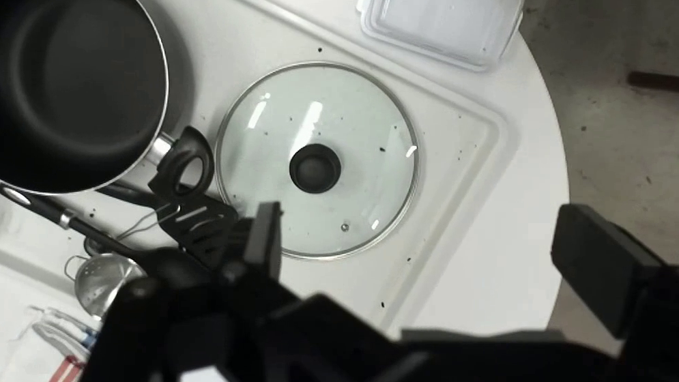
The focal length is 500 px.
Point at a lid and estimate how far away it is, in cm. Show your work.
Location: (321, 111)
Edge pixels: (250, 88), (390, 228)
Size in the image = √((390 − 250)² + (228 − 88)²) = 198 px
Physical size ≈ 24.3 cm
Distance = focal length × physical size / size in the image = 500 × 24.3 / 198 = 61.4 cm
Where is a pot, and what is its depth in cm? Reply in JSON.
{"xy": [54, 67], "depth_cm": 61.3}
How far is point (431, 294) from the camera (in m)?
0.63
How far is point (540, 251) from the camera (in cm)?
61.1
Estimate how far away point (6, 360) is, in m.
0.70
